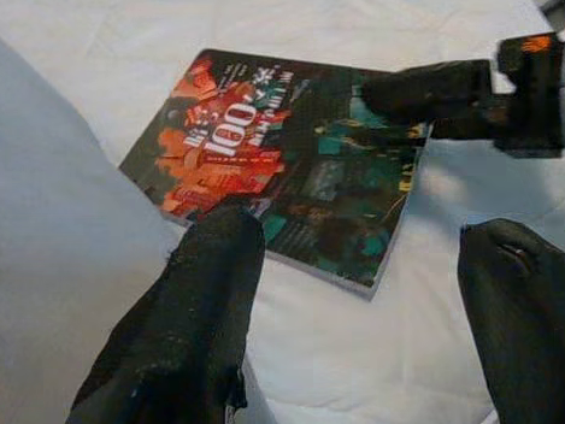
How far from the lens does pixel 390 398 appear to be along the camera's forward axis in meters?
0.275

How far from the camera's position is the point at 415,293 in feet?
0.983

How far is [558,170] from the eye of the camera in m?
0.344

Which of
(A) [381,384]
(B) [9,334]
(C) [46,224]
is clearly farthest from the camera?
(A) [381,384]

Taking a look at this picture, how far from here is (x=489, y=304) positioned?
8.5 cm

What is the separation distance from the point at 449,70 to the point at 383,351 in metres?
0.163

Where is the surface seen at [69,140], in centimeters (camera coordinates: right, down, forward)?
(-9.1, -3.1, 21.8)

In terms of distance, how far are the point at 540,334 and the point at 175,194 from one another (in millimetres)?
297

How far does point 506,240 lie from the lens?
0.086m

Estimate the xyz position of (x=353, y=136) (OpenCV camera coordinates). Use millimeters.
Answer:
(51, -53, 348)

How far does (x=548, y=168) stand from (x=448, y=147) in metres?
0.074

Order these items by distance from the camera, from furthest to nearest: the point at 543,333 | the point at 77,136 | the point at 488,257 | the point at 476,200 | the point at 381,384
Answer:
1. the point at 476,200
2. the point at 381,384
3. the point at 77,136
4. the point at 488,257
5. the point at 543,333

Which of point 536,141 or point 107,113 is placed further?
point 107,113

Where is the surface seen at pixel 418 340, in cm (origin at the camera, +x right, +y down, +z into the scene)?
(8.1, 7.6, 28.9)

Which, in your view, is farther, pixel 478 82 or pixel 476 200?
pixel 476 200

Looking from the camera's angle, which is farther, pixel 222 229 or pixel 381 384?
pixel 381 384

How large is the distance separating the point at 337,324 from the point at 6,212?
0.629 ft

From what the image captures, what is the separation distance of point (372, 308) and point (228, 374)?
9.05 inches

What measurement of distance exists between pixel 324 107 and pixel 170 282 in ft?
1.011

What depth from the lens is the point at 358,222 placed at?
31.3 cm

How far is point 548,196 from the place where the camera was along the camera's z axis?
33.6cm

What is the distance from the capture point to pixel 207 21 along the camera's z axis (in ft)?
1.579

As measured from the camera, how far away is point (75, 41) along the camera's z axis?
48.4cm
